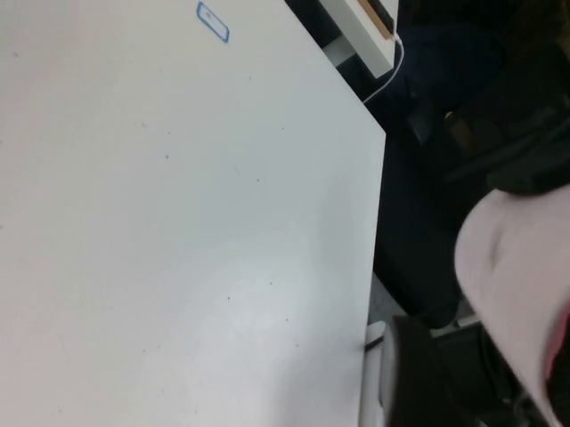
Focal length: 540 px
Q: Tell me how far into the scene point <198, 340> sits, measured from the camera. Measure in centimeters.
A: ~33.0 cm
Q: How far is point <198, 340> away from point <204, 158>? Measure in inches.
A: ~5.7 in
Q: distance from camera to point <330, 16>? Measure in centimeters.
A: ~90.3 cm
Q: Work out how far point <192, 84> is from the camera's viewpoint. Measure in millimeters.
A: ~444 mm
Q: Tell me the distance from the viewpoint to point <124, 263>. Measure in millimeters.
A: ~311 mm
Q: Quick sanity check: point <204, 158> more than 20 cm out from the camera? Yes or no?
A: yes
